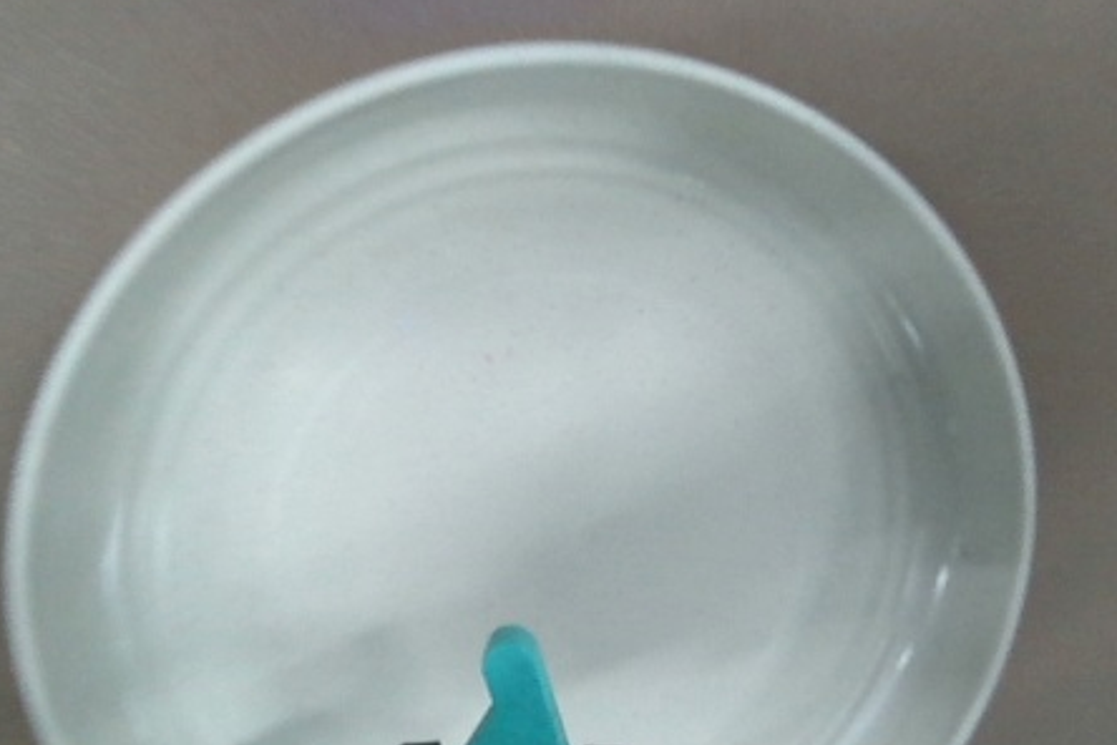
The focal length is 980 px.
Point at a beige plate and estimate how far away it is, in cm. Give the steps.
Pixel: (222, 351)
Endpoints: (21, 471), (1030, 476)
Apparent span = sqrt((1030 - 21)^2 + (476 - 471)^2) = 1009 px
True span: about 19.2 cm
Depth = focal length * true span / apparent span = 980 * 19.2 / 1009 = 18.6 cm
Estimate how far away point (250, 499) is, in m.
0.193
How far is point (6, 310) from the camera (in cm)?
18.1
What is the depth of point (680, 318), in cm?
20.1
